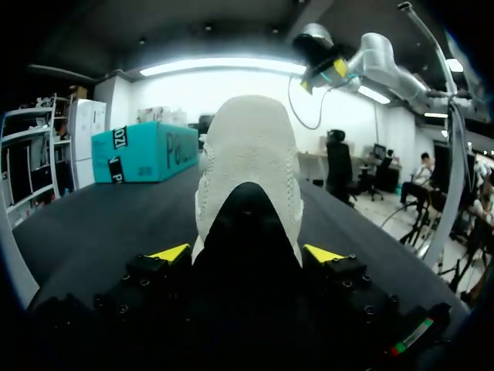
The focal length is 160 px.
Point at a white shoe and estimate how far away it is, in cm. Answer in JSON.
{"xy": [249, 146], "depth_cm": 7.2}
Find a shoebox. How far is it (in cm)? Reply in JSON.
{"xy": [147, 151], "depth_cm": 34.8}
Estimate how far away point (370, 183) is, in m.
2.531
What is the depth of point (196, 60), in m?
2.180
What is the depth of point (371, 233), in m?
0.164
